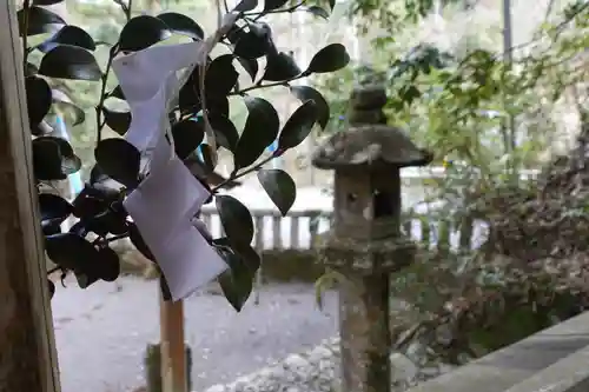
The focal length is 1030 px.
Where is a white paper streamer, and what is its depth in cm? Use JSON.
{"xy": [166, 170], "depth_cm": 86.5}
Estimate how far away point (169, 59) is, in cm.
87.7
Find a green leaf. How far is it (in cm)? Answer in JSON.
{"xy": [256, 131], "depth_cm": 102.7}
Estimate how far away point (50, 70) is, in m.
1.03
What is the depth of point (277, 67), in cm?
111.1
